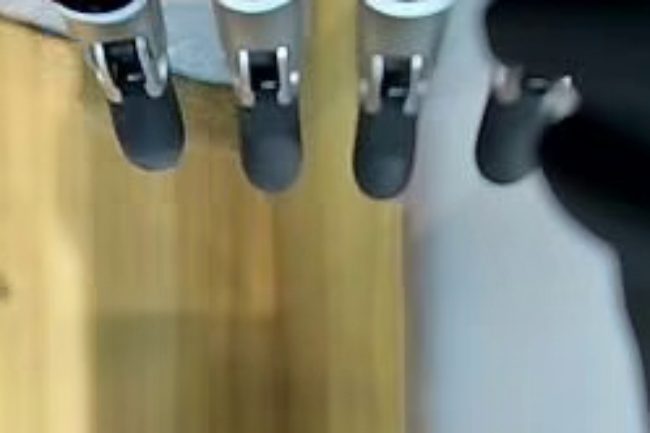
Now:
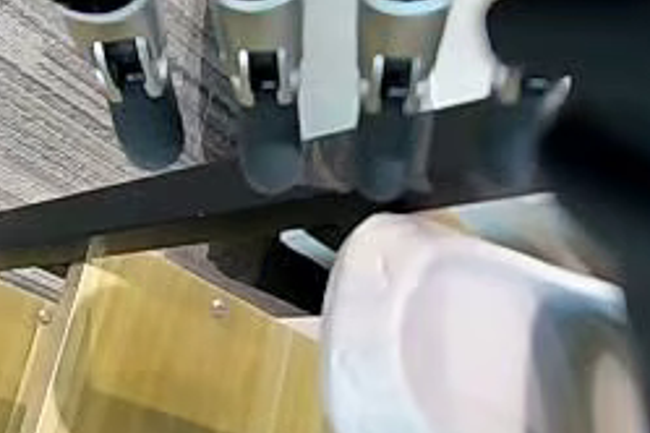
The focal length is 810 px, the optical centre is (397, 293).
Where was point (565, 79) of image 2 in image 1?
on the gripper
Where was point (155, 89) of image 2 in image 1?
on the gripper
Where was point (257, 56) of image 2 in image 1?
on the gripper
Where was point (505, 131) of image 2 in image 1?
on the gripper
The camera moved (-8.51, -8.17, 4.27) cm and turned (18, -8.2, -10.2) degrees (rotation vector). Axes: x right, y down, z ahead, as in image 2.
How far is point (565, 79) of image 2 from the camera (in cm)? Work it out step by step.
In image 1: it moves with the camera, so can't triangulate
Depth ≈ 6.0 cm
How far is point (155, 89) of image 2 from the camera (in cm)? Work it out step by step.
In image 1: it moves with the camera, so can't triangulate
Depth ≈ 15.5 cm
